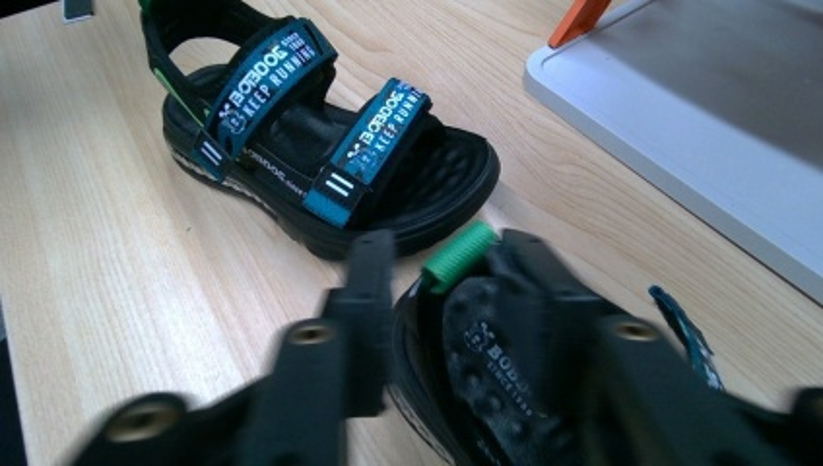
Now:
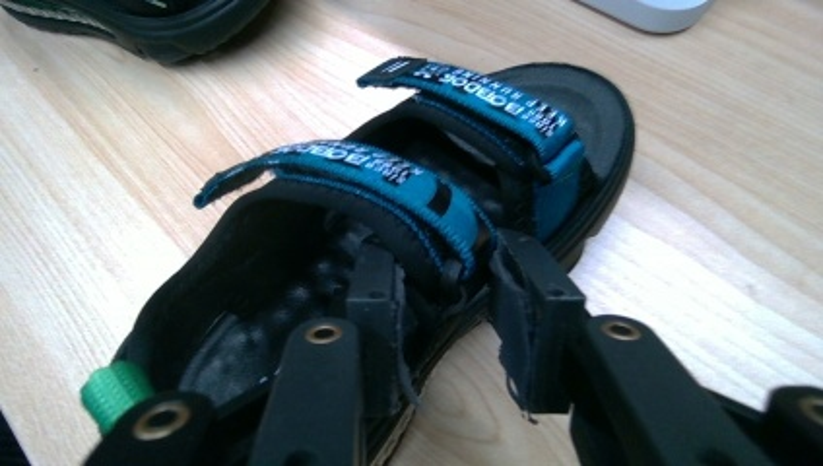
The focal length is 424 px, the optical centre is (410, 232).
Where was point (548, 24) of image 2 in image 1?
[752, 302]
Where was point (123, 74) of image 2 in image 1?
[274, 256]
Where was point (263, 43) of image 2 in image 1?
[426, 252]
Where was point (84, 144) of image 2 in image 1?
[223, 339]
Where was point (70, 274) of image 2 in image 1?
out of view
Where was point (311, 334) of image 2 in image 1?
on the gripper
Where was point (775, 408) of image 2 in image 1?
on the gripper
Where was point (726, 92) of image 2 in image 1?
out of view
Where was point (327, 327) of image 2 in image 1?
on the gripper
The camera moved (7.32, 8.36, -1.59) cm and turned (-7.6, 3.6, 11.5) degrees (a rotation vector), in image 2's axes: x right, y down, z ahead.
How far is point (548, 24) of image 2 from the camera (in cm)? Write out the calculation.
In image 1: (752, 302)
Lens distortion: small
Without the rotation = (752, 302) rotated by (7.6, -3.6, -11.5) degrees = (711, 180)
Disparity in x = 711 - 548 = 163 px
Pixels from centre = 711 - 410 = 301 px
Depth = (focal length * move right - pixels from centre * move ahead) / disparity = (424 * 7.32 - 301 * (-1.59)) / 163 = (3103.68 - (-478.59)) / 163 = 3582.27 / 163 = 22.0 cm
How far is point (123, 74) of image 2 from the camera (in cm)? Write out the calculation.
In image 1: (274, 256)
Lens distortion: small
Without the rotation = (274, 256) rotated by (7.6, -3.6, -11.5) degrees = (247, 230)
Disparity in y = 230 - 74 = 156 px
Pixels from centre = 230 - 232 = -2 px
Depth = (focal length * move down - pixels from centre * move ahead) / disparity = (424 * 8.36 - (-2) * (-1.59)) / 156 = (3544.64 - 3.18) / 156 = 3541.46 / 156 = 22.7 cm
